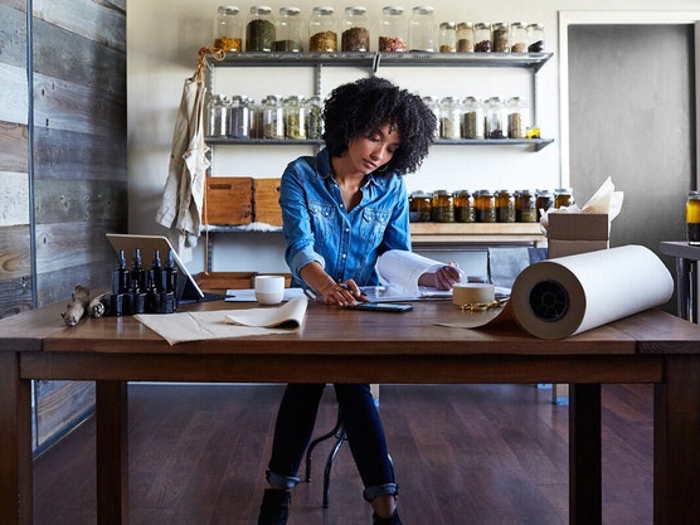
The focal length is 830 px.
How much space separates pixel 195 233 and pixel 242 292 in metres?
2.23

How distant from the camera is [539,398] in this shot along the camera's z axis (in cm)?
412

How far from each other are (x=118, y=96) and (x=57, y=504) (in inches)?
94.4

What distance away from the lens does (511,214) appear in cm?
436

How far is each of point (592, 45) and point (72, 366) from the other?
13.6ft

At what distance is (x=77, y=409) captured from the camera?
147 inches

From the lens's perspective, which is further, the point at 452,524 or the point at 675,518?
the point at 452,524

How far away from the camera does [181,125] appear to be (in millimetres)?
4289

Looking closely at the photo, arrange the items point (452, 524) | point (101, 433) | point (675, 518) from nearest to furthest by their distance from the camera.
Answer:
point (675, 518) → point (101, 433) → point (452, 524)

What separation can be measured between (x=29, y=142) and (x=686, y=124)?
11.9 feet

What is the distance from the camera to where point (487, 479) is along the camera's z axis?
2.89m

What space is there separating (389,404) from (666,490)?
263cm

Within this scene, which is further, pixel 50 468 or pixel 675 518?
pixel 50 468

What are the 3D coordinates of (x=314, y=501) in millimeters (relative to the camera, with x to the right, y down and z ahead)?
(-117, 780, 2714)

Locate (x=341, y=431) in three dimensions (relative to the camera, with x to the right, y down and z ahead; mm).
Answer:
(-27, 563, 2772)

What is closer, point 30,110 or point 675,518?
point 675,518

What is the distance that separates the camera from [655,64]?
15.9 feet

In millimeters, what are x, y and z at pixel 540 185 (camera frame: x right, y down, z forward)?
(1101, -443, 4759)

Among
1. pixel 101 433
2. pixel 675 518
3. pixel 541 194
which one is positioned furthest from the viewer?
pixel 541 194

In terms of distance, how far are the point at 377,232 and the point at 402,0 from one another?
2676 mm

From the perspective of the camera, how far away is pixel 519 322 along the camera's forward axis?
145 centimetres

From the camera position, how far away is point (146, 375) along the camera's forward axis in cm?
146

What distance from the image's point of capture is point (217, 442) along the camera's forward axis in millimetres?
3369
